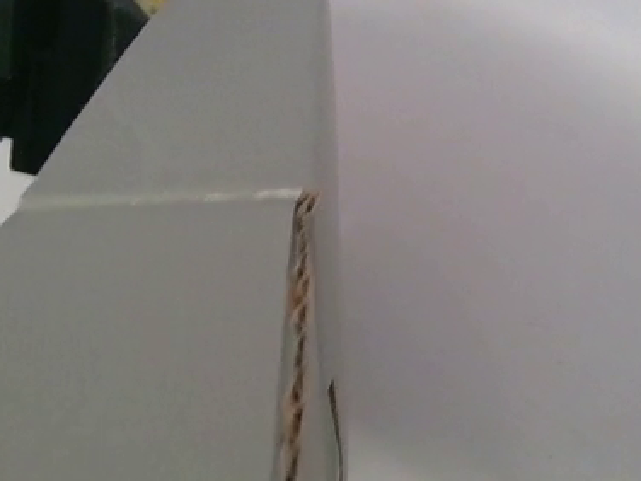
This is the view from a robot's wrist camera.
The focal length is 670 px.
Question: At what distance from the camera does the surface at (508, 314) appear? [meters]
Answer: 0.247 meters

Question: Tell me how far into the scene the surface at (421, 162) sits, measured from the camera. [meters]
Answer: 0.289 meters

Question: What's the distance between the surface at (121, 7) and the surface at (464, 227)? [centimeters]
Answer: 14.9 centimeters

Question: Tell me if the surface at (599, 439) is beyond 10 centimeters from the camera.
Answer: yes

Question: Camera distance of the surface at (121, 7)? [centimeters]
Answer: 19.9 centimeters

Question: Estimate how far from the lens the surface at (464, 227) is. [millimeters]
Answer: 269 millimeters

